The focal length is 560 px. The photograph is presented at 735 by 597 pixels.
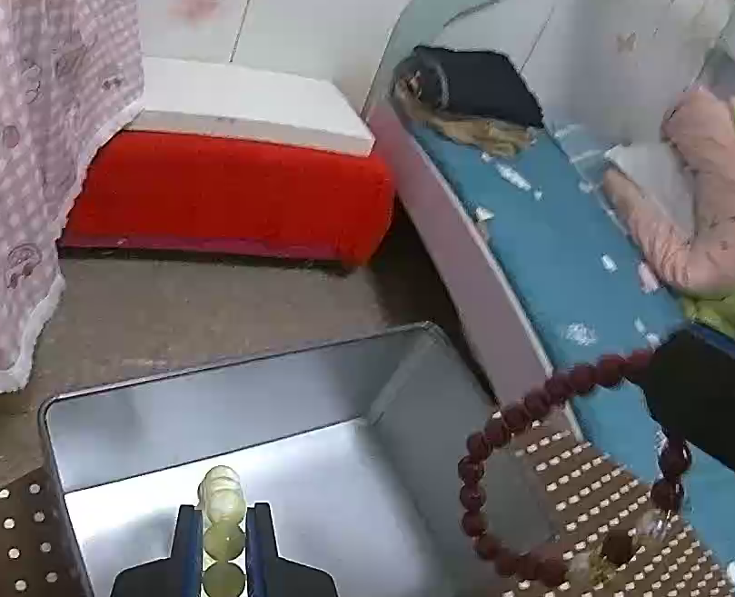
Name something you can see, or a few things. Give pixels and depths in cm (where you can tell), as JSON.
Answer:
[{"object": "open grey box", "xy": [135, 427], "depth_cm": 16.2}, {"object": "red bench", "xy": [226, 182], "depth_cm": 112.5}, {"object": "pale green bead bracelet", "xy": [222, 582]}, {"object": "blue bed", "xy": [571, 263], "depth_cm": 112.0}]

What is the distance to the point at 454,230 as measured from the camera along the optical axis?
3.771ft

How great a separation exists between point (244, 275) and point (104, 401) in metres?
1.20

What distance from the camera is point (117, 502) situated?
0.18m

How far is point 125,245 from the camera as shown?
1.15 meters

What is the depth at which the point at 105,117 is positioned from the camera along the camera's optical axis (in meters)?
0.92

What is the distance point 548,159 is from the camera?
149.7 cm

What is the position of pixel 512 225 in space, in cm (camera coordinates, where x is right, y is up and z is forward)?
(30.0, 15.1, 112.0)

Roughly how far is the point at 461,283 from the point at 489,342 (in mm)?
145

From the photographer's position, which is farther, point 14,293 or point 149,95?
point 149,95

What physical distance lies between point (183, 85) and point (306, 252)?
48.5 cm

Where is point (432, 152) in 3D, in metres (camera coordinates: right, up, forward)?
(0.156, 0.331, 1.251)

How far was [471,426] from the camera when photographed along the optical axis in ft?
0.66

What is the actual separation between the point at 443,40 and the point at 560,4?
1.285 ft

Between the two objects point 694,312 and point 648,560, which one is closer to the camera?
point 648,560

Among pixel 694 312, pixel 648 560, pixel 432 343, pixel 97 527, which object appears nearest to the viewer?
pixel 97 527

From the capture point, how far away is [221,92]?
1.15 meters

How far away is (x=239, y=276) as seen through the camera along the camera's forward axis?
131.5 cm
